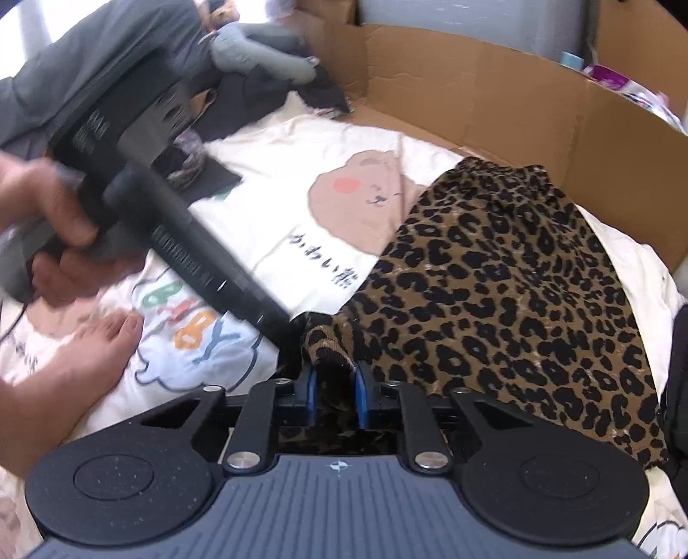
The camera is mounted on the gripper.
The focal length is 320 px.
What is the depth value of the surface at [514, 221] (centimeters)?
About 34.7 cm.
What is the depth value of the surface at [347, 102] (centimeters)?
About 71.7 cm.
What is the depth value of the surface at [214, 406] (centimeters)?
About 7.6 cm.
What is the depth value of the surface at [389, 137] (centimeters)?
About 53.5 cm.
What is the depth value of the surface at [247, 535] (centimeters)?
About 3.9 cm.
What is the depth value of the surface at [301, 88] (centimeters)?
About 66.0 cm.
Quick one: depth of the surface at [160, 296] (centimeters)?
About 33.7 cm.
